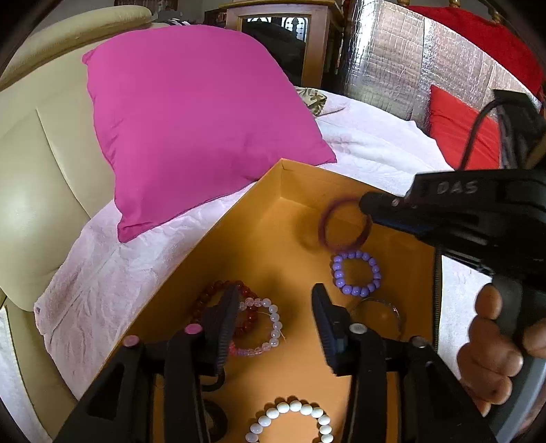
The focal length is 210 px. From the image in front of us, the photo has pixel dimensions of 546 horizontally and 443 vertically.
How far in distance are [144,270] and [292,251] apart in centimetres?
16.9

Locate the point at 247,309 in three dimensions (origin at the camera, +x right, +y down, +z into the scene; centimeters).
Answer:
(-2.2, 7.7, 17.3)

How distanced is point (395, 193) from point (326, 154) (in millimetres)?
148

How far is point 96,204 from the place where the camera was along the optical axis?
0.234 m

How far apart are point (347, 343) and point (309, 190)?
0.211m

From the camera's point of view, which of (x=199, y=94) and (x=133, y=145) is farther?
(x=199, y=94)

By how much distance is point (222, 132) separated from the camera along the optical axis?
240 millimetres

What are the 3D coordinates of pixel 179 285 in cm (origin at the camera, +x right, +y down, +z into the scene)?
(-7.3, 4.9, 14.8)

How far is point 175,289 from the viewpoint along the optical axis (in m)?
0.145

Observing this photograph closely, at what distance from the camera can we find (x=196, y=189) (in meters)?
0.244

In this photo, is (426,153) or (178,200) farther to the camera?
(426,153)

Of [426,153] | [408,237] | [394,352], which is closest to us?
[394,352]

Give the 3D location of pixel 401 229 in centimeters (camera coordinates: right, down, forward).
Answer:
(9.0, 0.5, 13.0)

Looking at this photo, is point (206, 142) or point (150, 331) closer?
point (150, 331)

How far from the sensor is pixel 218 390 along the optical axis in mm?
121

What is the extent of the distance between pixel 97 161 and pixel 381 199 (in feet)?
1.177

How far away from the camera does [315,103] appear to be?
0.407m

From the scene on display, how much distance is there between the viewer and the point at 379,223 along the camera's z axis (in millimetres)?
144

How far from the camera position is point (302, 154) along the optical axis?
13.29 inches

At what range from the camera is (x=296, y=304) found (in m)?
0.181

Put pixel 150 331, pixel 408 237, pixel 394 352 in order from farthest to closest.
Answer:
pixel 408 237, pixel 150 331, pixel 394 352

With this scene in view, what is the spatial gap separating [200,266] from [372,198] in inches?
5.87

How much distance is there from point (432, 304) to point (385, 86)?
943mm
